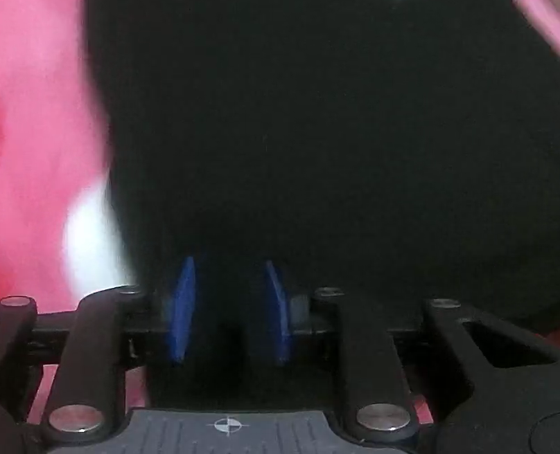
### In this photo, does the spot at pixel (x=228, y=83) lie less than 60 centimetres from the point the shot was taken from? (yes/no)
Yes

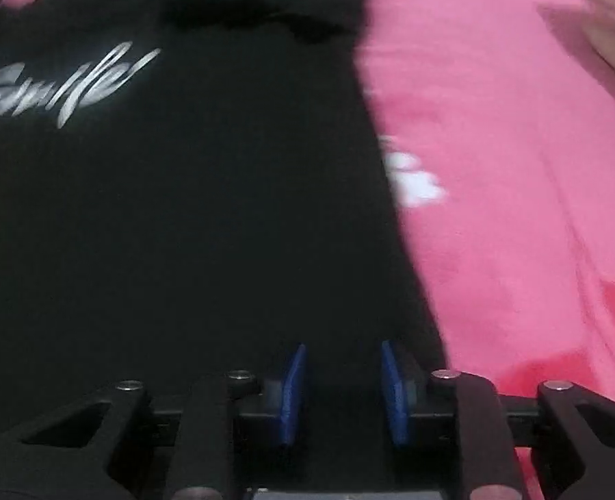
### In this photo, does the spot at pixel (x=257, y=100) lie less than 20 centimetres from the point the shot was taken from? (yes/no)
No

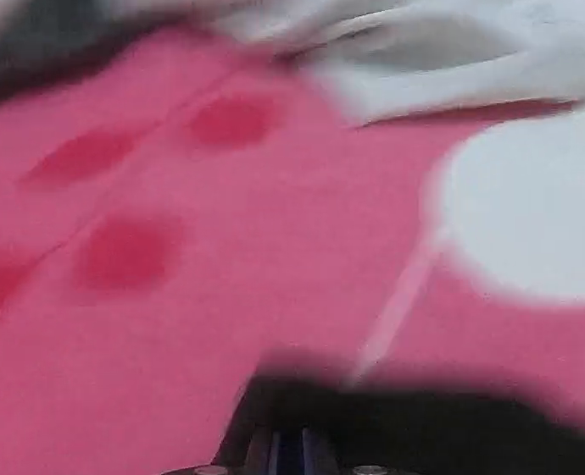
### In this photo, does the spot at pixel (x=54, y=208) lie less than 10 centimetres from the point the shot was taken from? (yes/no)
No

